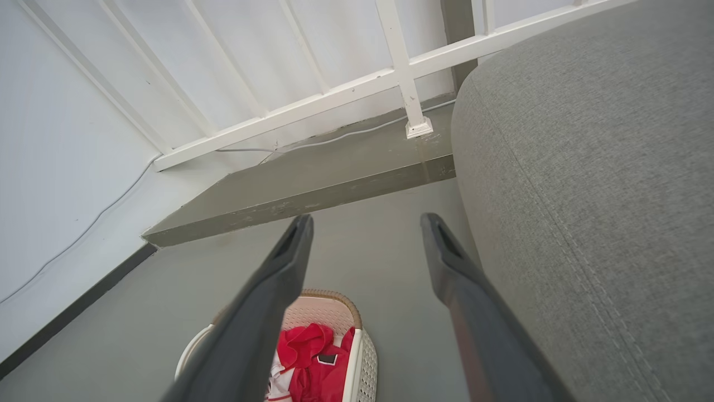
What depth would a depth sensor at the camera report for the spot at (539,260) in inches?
Around 7 in

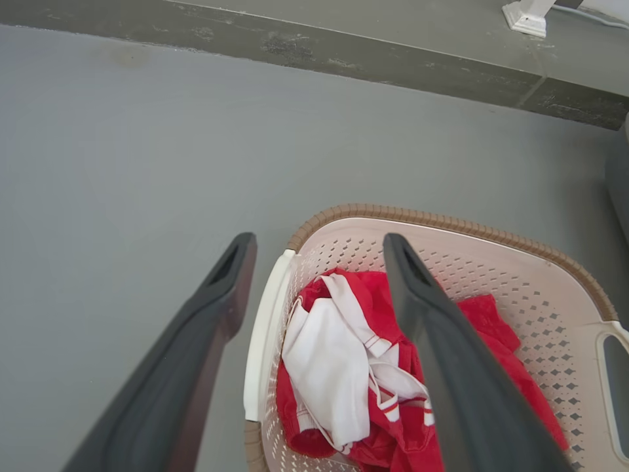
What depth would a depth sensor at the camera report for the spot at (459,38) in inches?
Around 20 in

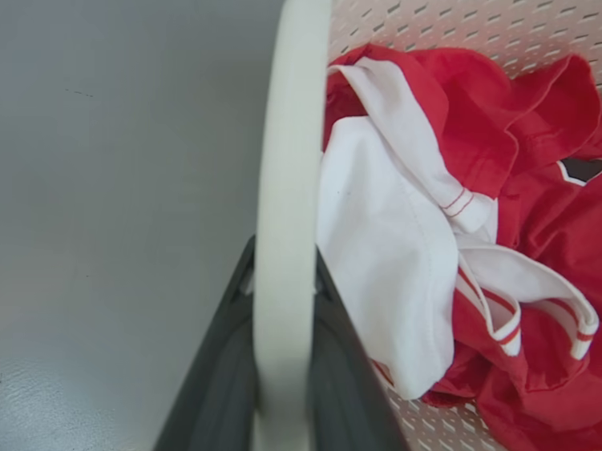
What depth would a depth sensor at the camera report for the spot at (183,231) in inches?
Around 9 in

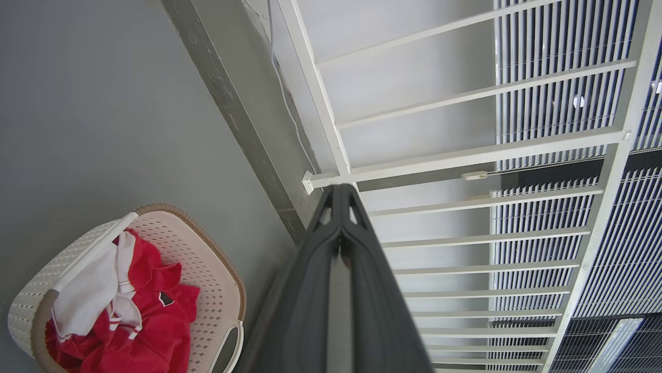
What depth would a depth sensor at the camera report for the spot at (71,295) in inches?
Around 12 in

